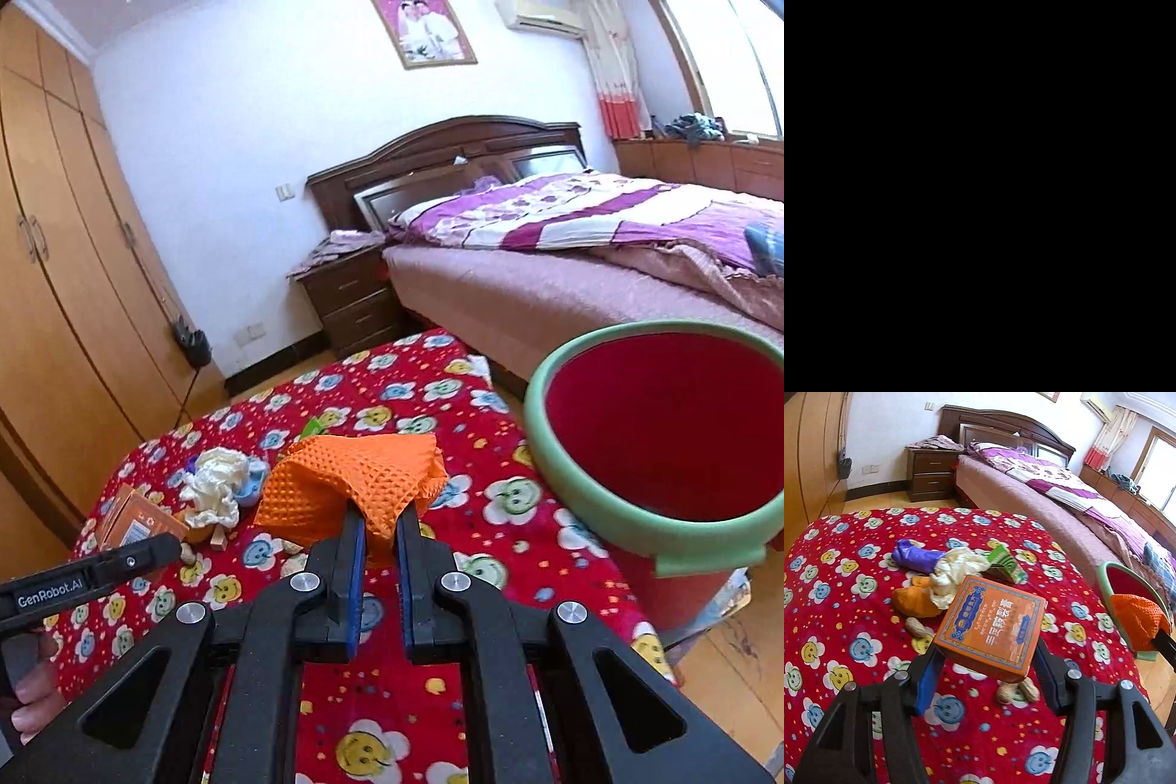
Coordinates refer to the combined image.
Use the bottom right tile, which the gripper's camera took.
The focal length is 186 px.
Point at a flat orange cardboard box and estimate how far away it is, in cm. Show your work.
Pixel: (992, 629)
Endpoints: (946, 613), (1037, 644)
Apparent size = √((1037 − 946)² + (644 − 613)²) = 96 px
Actual size ≈ 4.7 cm
Distance = focal length × actual size ÷ apparent size = 186 × 4.7 ÷ 96 = 9.1 cm
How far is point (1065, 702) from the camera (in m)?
0.061
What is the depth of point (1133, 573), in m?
0.382
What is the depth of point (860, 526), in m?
0.269
